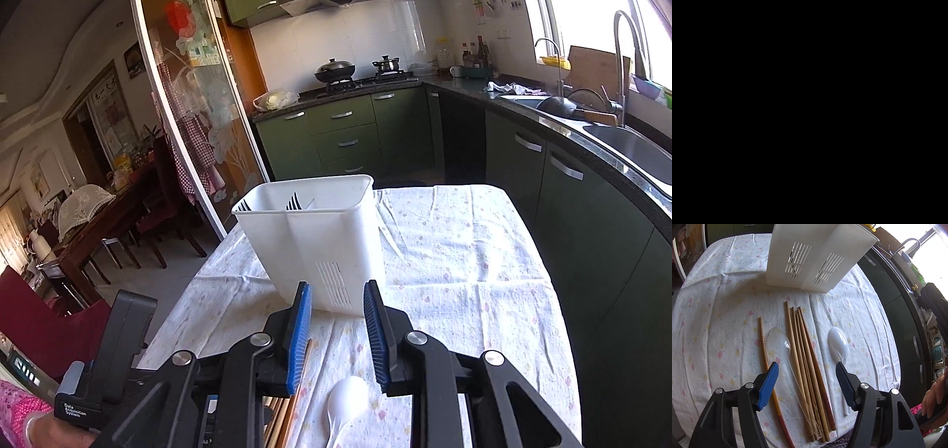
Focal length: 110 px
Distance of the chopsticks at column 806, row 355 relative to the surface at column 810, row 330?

Around 1.7 inches, point to point.

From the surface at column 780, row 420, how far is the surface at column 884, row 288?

Best guess: 29.3 inches.

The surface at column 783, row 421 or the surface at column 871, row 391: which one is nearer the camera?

It's the surface at column 871, row 391.

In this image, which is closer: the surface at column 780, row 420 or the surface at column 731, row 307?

the surface at column 780, row 420

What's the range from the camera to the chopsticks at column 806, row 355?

It's about 6.5 inches away.

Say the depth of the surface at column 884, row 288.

I'd say 20.0 inches.

